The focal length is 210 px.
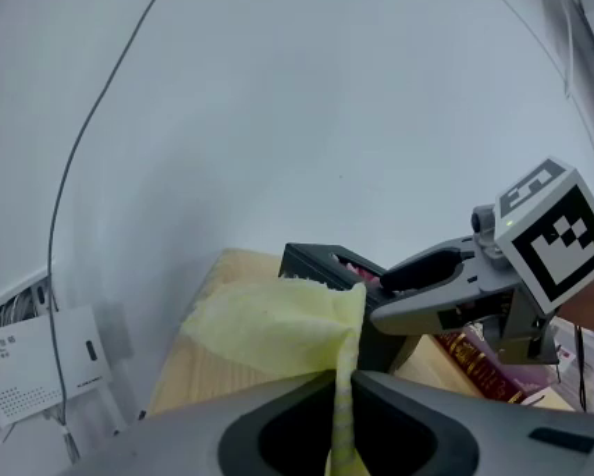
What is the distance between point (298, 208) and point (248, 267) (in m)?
0.188

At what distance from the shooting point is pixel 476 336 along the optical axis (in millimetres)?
242

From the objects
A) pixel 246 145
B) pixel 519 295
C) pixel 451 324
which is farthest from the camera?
pixel 246 145

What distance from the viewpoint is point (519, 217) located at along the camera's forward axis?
0.074m

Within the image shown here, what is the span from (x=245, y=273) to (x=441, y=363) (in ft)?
1.242

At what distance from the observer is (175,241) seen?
49.4 centimetres

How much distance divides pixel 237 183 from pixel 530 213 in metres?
0.501

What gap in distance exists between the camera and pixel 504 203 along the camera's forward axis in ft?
0.345

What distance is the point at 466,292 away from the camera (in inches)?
4.26

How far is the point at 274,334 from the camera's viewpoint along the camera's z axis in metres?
0.098

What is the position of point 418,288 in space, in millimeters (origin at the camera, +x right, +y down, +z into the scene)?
(130, 53, 197)

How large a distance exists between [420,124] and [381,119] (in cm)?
12.5

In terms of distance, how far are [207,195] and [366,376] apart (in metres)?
0.493

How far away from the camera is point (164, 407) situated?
5.19 inches

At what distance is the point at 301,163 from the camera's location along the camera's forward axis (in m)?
0.495

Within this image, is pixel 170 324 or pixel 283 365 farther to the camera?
pixel 170 324

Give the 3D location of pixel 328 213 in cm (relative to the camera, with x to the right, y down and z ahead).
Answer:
(7.9, -6.3, 52.9)

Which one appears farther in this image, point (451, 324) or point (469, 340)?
point (469, 340)

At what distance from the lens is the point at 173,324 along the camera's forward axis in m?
0.536

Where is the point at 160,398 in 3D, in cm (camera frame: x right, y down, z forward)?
(-12.4, 12.9, 13.8)

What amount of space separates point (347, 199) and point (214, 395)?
0.484 metres

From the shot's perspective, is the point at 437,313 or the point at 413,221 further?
the point at 413,221

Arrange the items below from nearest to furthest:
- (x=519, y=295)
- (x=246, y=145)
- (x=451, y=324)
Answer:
1. (x=519, y=295)
2. (x=451, y=324)
3. (x=246, y=145)
